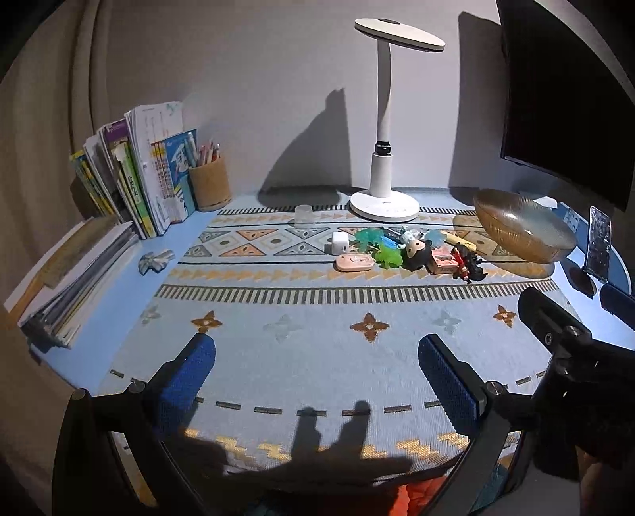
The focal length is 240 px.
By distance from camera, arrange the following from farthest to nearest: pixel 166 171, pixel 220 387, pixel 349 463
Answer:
pixel 166 171 > pixel 220 387 > pixel 349 463

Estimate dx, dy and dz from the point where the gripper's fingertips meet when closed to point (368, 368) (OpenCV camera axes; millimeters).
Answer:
(55, 70, 99)

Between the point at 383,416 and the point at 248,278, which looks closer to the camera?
the point at 383,416

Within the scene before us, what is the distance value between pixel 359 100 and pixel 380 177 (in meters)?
0.196

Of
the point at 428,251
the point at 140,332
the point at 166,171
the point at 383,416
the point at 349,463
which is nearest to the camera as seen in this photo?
the point at 349,463

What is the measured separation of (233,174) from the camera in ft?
1.961

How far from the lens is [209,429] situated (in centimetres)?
17.5

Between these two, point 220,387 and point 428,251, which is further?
point 428,251

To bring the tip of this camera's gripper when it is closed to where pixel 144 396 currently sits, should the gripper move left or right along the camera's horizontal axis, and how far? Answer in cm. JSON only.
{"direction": "left", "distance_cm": 5.7}

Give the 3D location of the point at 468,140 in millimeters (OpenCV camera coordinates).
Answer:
(403, -327, 489)

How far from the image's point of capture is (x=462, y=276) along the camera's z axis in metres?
0.328

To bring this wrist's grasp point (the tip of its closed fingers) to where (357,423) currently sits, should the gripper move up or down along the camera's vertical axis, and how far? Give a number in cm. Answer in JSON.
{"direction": "down", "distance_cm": 10.6}

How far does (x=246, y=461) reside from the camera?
153 millimetres

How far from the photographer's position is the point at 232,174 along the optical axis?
59.8cm

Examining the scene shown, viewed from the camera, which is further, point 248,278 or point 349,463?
point 248,278

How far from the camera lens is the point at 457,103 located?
0.434 meters

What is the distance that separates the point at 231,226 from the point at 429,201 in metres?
0.481

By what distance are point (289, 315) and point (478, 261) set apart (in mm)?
324

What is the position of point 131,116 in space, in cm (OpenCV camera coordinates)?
(-37.1, -30.2, 32.0)

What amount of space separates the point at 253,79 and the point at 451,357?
24.93 inches

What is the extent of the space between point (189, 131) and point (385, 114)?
0.457 metres

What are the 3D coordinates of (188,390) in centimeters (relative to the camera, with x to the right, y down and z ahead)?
(-5.0, 4.9, 7.8)

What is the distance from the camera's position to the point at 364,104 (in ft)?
1.559

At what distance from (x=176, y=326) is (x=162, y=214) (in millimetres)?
333

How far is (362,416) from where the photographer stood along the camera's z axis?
0.188 m

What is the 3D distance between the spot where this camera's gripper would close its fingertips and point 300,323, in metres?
0.156

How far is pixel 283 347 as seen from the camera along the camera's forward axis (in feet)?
0.835
